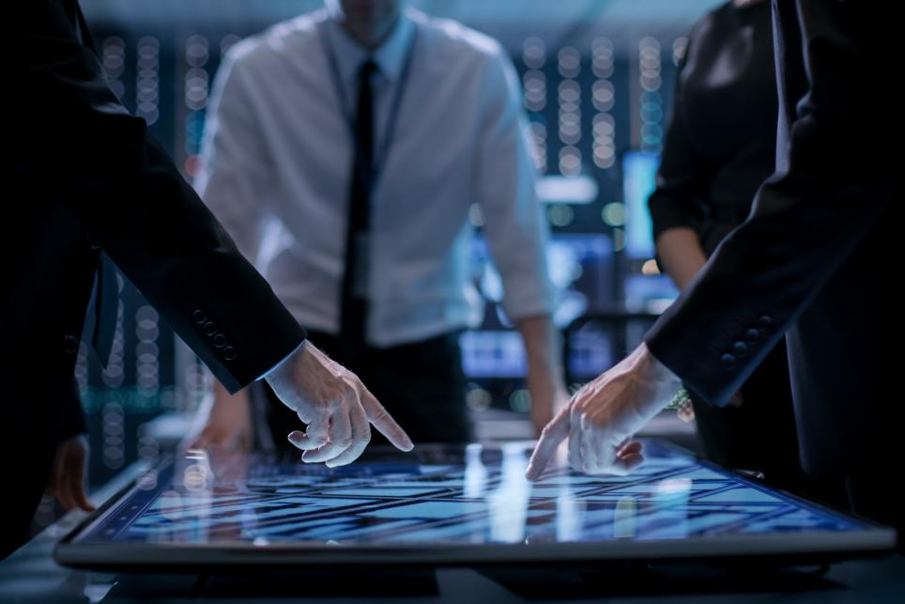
Tell me the distance from the viewpoint to the touchscreen table at <452, 514>.
1.42 m.
Tell me the distance between the black necktie at <357, 221> and the white dress shirt at <412, 190>.
0.12 m.
Say the depth of the white dress shirt at <412, 190>.
2.35 m.
How much deeper does the black lanyard strap at <345, 97> sit in the image than the surface at <15, 197>?
0.81 m.
What's the camera depth reading for the surface at <273, 200>?
2.38 m.
In this picture, how far from the camera is the black necktie at <357, 221>?
2.30 m.
Check whether the distance from the camera to the surface at <126, 240> is below 1.1 m. (Y/N)
N.
